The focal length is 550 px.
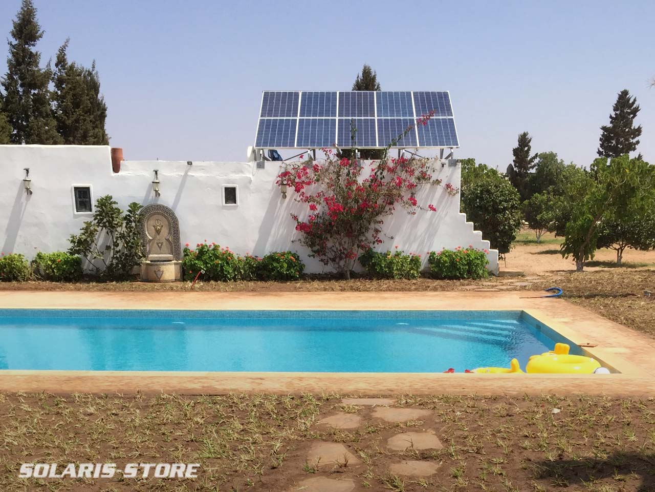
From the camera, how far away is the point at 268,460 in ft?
13.6

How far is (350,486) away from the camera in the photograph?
3.79 metres

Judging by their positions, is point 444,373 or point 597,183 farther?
point 597,183

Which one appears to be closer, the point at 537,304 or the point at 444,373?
the point at 444,373

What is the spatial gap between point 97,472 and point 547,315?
8.15 meters

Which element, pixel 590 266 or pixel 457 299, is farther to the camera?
pixel 590 266

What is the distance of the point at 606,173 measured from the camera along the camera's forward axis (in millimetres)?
15398

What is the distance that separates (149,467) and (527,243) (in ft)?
99.8

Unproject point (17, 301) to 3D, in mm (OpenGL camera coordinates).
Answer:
(-6637, -1189, -11867)

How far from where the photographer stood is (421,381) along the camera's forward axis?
20.1 feet

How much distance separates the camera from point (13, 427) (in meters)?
4.80

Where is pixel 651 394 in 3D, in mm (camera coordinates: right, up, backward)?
(3247, -1491, -5559)

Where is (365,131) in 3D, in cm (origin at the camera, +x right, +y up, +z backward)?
(106, 317, -1538)

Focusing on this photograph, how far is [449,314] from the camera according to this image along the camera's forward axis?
34.7 feet

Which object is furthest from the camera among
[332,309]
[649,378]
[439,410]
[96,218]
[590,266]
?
[590,266]

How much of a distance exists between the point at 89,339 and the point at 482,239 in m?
11.0

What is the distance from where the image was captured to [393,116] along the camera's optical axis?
1590 centimetres

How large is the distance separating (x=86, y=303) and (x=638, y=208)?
14151 mm

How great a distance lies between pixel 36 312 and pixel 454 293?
8.85 meters

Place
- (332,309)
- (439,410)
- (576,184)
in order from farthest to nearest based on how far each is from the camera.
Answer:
(576,184), (332,309), (439,410)

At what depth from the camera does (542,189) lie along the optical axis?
4850 centimetres

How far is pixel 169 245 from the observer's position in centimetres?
1472

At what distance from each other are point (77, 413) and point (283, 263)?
9.43 m
